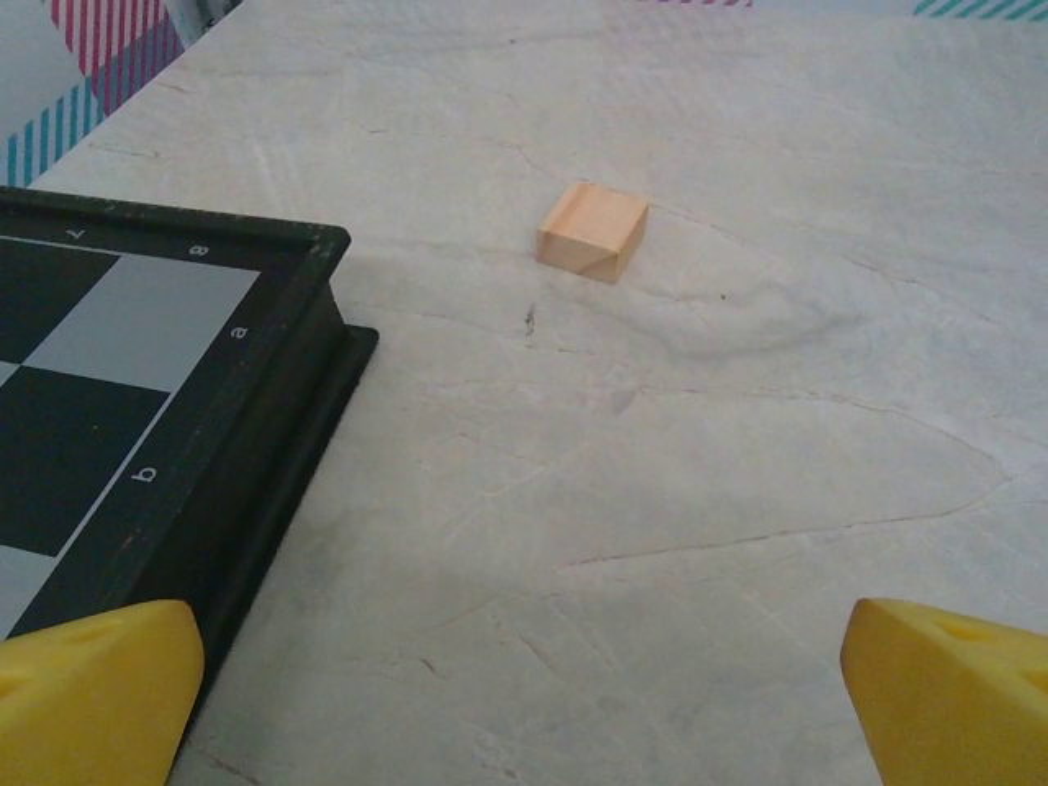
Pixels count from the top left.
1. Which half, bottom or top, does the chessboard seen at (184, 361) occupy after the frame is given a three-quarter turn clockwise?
bottom
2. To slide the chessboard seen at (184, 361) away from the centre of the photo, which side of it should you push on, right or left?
right
